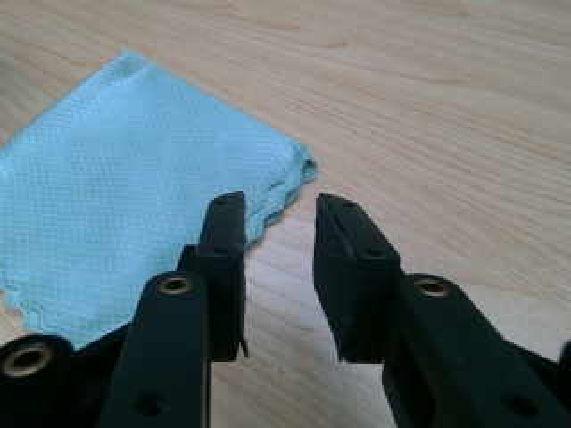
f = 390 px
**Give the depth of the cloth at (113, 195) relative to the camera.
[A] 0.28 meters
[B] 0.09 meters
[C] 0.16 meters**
[C] 0.16 meters

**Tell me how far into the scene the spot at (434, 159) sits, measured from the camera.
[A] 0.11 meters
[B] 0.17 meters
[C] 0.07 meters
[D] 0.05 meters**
[B] 0.17 meters

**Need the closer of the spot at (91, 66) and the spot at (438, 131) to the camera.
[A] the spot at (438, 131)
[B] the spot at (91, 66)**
[A] the spot at (438, 131)

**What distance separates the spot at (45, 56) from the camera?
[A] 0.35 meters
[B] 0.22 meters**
[B] 0.22 meters

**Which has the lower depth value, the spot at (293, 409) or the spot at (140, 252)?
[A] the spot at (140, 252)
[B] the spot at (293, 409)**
[B] the spot at (293, 409)

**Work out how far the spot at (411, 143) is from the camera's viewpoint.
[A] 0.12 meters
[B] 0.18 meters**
[B] 0.18 meters

